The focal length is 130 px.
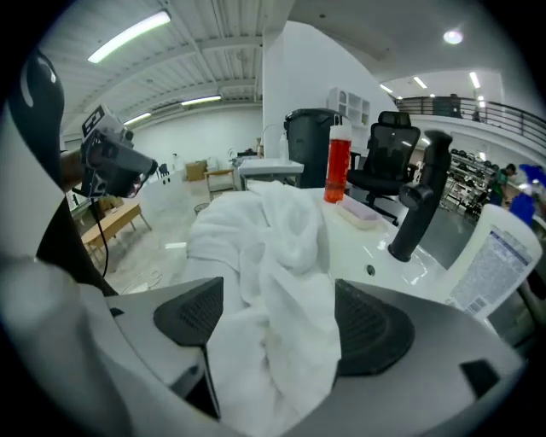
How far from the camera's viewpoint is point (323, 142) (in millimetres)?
1161

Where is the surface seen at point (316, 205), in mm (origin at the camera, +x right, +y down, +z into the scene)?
(115, -32, 341)

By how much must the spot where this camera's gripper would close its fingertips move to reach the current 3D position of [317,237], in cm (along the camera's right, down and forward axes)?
(10.8, -0.4, 18.5)

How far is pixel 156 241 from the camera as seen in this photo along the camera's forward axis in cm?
133.3

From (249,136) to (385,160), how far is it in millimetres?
4747

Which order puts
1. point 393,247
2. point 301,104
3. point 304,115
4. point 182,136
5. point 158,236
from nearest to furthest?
1. point 393,247
2. point 304,115
3. point 158,236
4. point 301,104
5. point 182,136

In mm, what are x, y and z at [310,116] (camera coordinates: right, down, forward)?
(346, -989, 1053)

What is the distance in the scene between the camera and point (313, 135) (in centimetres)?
112.9

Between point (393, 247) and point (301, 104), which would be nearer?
point (393, 247)

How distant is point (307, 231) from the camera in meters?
0.298

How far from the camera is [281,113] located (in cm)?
133.9

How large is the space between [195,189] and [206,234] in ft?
12.734

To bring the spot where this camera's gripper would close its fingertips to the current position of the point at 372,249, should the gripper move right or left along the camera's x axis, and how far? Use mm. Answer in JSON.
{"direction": "right", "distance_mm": 183}

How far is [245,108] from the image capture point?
12.741ft

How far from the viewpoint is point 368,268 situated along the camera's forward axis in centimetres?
18.0

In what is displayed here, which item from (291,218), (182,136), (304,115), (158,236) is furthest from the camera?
(182,136)

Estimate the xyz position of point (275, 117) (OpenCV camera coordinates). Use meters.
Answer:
(0.003, -1.230, 1.355)

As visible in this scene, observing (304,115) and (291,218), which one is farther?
(304,115)

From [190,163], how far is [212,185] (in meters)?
3.351

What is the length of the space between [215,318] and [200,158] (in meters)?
5.701

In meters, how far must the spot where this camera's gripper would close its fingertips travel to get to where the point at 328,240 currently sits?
0.225

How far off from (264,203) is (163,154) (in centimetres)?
619.3

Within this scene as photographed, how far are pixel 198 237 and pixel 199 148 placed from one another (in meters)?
5.564

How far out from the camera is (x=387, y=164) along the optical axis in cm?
97.6

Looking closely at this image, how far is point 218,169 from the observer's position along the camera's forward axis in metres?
4.734

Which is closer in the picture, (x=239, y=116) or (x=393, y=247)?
(x=393, y=247)

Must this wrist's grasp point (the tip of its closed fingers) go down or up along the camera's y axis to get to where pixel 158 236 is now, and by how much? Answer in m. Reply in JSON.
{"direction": "down", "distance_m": 0.222}
